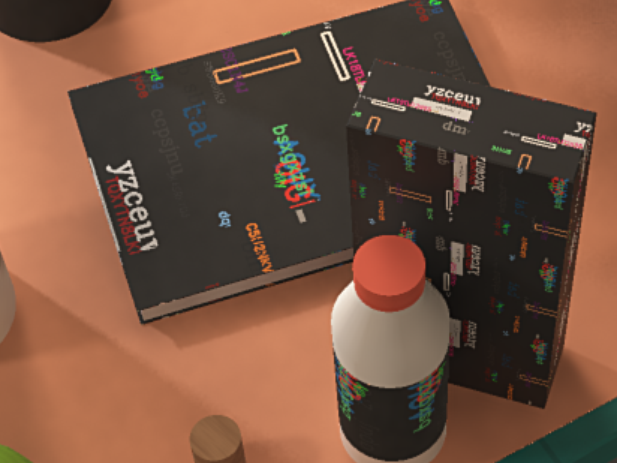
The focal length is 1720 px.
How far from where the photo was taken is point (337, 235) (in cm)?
87.7

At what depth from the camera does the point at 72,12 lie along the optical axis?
38.01 inches

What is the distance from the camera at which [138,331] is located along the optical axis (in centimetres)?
86.8

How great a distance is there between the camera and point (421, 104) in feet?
2.29

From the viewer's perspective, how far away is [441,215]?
0.72 m

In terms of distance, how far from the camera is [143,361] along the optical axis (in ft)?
2.82

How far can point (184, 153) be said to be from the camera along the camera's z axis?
2.991ft

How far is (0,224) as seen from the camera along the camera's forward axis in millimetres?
910

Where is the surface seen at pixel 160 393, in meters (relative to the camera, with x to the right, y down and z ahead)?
(-0.072, 0.079, 0.848)

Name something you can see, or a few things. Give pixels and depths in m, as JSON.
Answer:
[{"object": "cylinder", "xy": [217, 453], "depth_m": 0.790}, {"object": "book", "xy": [247, 152], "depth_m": 0.910}, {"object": "bottle", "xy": [391, 358], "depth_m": 0.729}]

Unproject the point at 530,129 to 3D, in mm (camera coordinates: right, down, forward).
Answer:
(90, -41, 689)
